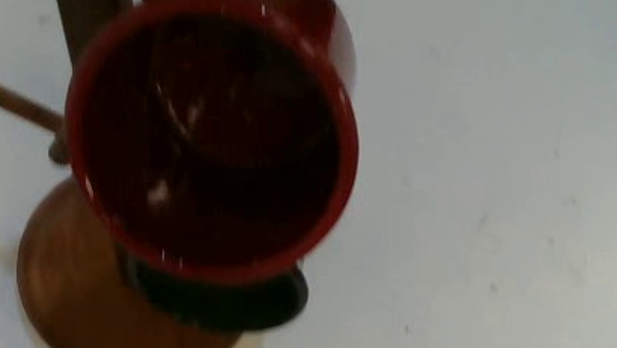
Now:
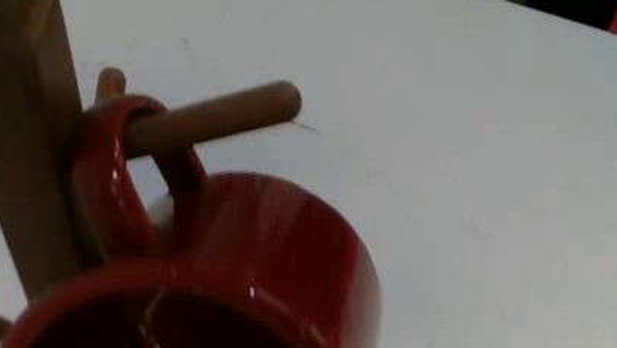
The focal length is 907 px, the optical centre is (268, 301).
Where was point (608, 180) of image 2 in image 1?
[552, 6]
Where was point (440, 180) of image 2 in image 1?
[403, 12]
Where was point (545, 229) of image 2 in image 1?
[497, 52]
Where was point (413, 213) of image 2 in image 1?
[380, 43]
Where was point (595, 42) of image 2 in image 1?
out of view
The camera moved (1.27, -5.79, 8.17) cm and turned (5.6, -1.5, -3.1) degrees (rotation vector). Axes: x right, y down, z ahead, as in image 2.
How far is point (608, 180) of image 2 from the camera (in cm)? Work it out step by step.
In image 1: (552, 6)
Lens distortion: small
With the camera's turn undone = (552, 6) rotated by (-5.6, 1.5, 3.1) degrees = (584, 115)
Shift in y = 115 - 180 = -65 px
Pixels from centre = 115 - 301 = -186 px
Depth = (focal length * move down - pixels from centre * move ahead) / shift = (907 * (-5.79) - (-186) * 8.17) / (-65) = (-5251.53 - (-1519.62)) / (-65) = -3731.91 / (-65) = 57.4 cm
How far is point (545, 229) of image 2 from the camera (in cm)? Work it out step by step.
In image 1: (497, 52)
Lens distortion: small
With the camera's turn undone = (497, 52) rotated by (-5.6, 1.5, 3.1) degrees = (528, 157)
Shift in y = 157 - 229 = -72 px
Pixels from centre = 157 - 301 = -144 px
Depth = (focal length * move down - pixels from centre * move ahead) / shift = (907 * (-5.79) - (-144) * 8.17) / (-72) = (-5251.53 - (-1176.48)) / (-72) = -4075.05 / (-72) = 56.6 cm
